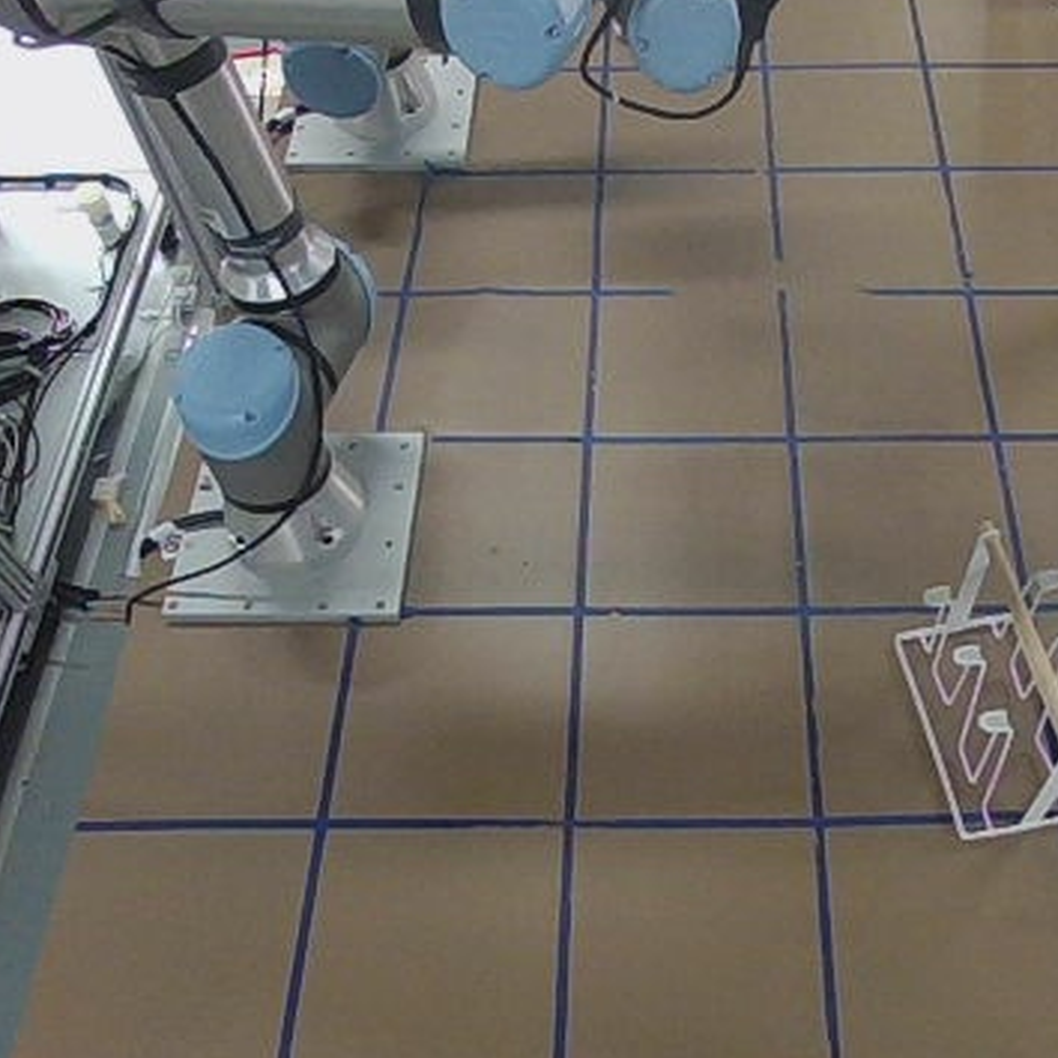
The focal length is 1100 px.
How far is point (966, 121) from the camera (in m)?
1.59
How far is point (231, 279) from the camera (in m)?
1.07
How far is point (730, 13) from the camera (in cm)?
72.9
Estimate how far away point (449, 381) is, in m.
1.34
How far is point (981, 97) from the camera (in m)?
1.62
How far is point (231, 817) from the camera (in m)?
1.06
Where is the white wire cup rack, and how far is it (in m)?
(1008, 754), 1.087 m
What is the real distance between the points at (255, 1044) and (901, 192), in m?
1.31
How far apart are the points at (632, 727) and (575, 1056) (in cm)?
32.1
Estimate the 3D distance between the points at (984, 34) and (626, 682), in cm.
125.2
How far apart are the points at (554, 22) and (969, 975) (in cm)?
80.7
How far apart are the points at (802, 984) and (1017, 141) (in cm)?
123.8
